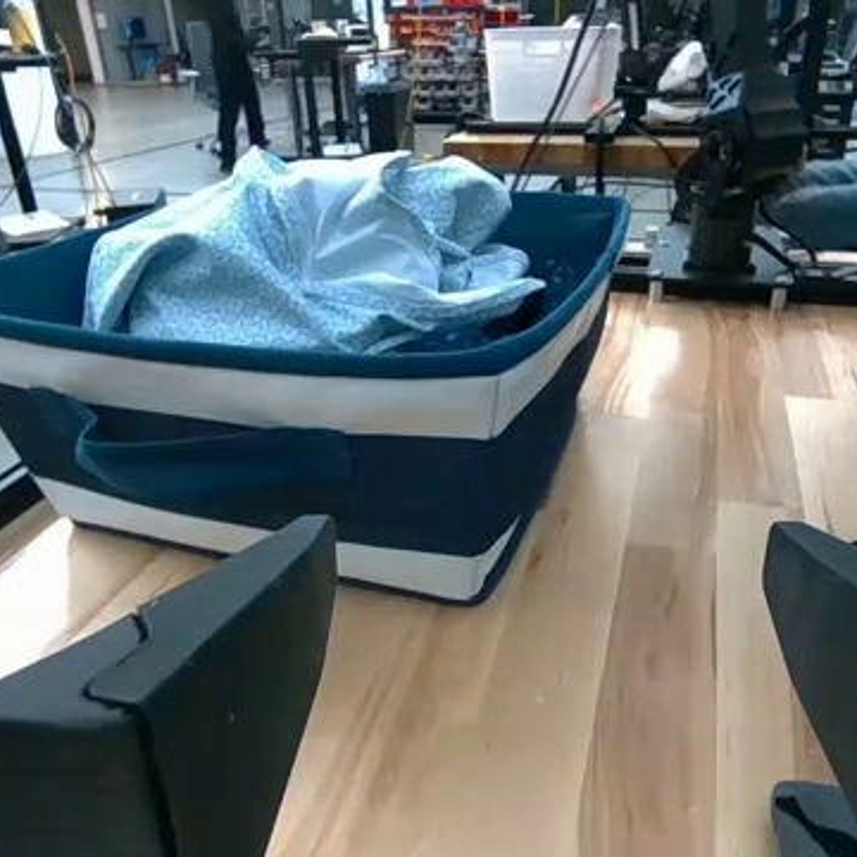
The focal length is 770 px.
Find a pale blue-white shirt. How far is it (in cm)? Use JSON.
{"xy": [334, 239], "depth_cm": 37.3}
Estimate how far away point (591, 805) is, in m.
0.257
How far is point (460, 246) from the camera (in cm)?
42.4
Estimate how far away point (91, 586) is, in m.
0.363
